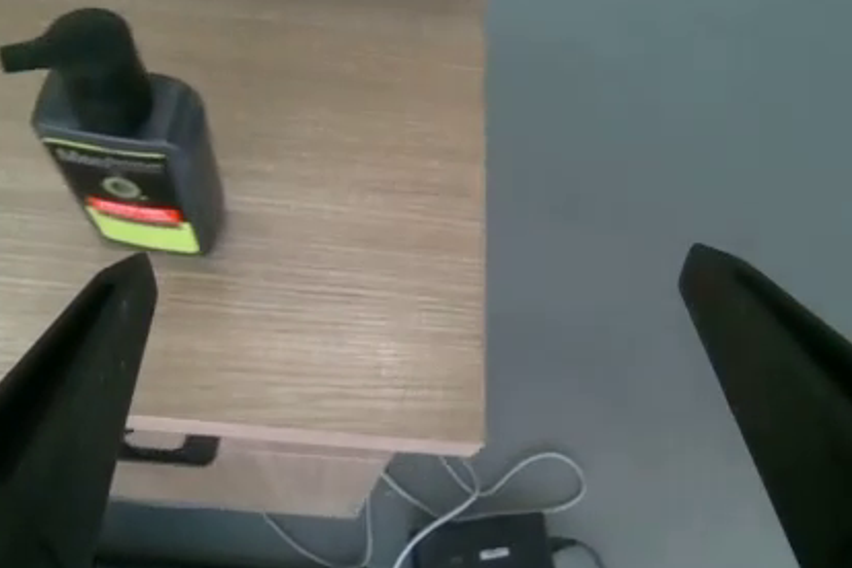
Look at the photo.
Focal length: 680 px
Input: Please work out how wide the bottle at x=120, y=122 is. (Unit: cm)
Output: About 7.0 centimetres, judging by the image.
